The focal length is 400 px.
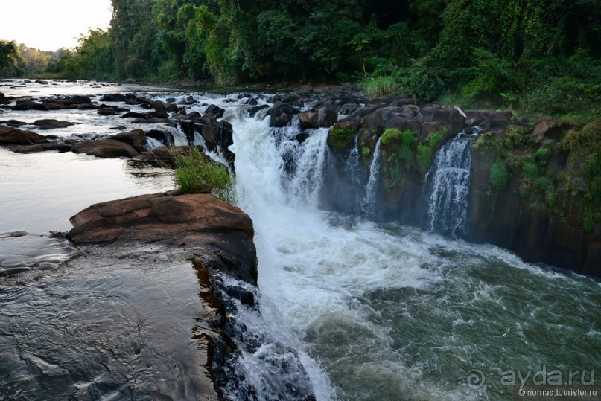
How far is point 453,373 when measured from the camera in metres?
5.15

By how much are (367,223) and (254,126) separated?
5538 millimetres

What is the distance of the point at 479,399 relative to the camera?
15.6 feet

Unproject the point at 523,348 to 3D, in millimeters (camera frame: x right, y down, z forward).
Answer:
(3164, 2099, 5695)

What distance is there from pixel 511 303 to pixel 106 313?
20.6 feet

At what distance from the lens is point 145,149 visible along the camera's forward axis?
975 cm

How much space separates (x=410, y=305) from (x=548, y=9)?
1282 cm

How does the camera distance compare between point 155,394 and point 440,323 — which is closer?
point 155,394

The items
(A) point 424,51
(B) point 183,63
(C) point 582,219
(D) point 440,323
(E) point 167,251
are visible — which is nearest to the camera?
(E) point 167,251

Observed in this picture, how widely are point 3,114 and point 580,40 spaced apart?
20.7m

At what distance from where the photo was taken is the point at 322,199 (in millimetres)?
12078

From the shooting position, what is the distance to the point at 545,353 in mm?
5625

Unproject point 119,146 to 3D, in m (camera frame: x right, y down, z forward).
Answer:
(-4.17, -1.25, 9.26)

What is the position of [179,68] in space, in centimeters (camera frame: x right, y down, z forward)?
(-1250, -1365, 4166)

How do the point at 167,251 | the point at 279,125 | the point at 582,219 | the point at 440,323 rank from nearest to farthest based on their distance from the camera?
the point at 167,251, the point at 440,323, the point at 582,219, the point at 279,125

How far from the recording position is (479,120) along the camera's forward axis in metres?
10.3

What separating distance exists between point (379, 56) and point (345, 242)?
16.9 m

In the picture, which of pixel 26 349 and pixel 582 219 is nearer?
pixel 26 349

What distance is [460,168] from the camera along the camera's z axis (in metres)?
9.73

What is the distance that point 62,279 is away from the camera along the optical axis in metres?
4.00

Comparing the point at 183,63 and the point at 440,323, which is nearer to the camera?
the point at 440,323

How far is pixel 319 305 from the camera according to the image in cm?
641

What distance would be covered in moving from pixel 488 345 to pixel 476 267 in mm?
2774
